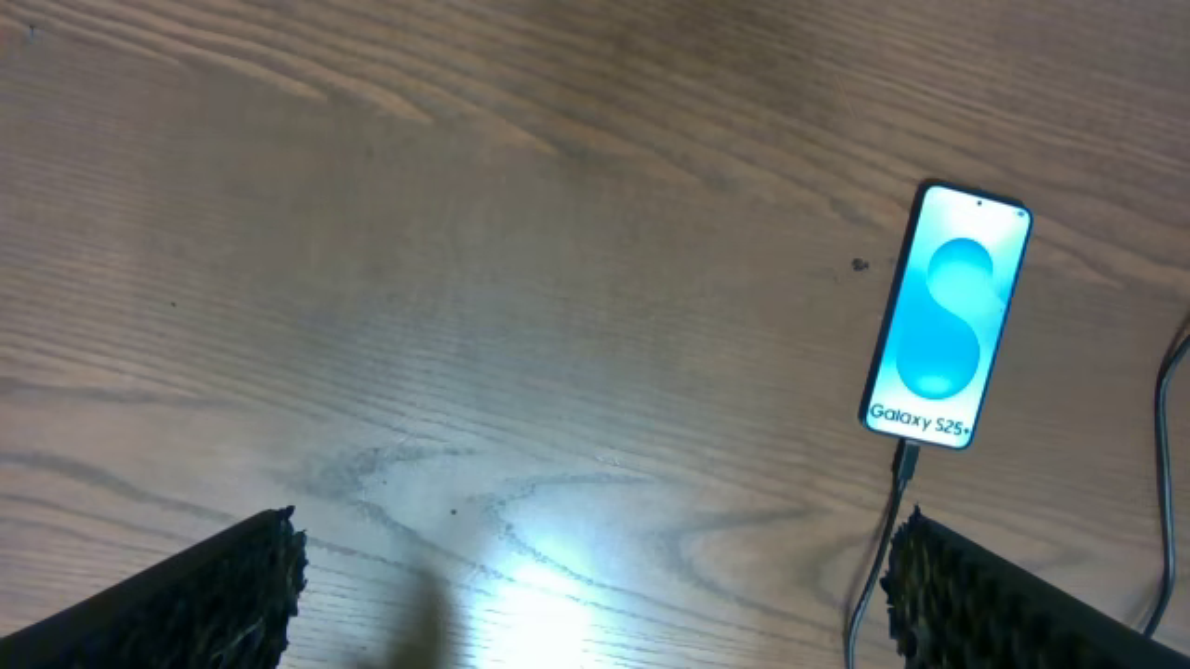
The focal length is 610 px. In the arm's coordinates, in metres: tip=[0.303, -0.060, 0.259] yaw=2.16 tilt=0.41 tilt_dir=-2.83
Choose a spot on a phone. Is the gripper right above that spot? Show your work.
Phone: pixel (969, 231)
Going straight down, the gripper lands at: (544, 362)
Error right in the image ≈ 0.262 m
Error up in the image ≈ 0.083 m
Image right, in the arm's axes = (cos(yaw), sin(yaw)) = (cos(2.16), sin(2.16)) = (-0.556, 0.831)
Image up, in the arm's axes = (-sin(yaw), cos(yaw)) = (-0.831, -0.556)
Move = error right × image right + error up × image up = 0.262 × (-0.556, 0.831) + 0.083 × (-0.831, -0.556) = (-0.215, 0.172) m
Target = tip + move = (0.303, -0.060) + (-0.215, 0.172) = (0.088, 0.112) m
Distance to move = √((-0.215)² + 0.172²) = 0.275 m
Lined up (within 0.02 m)? 0.275 ≥ 0.02, so no
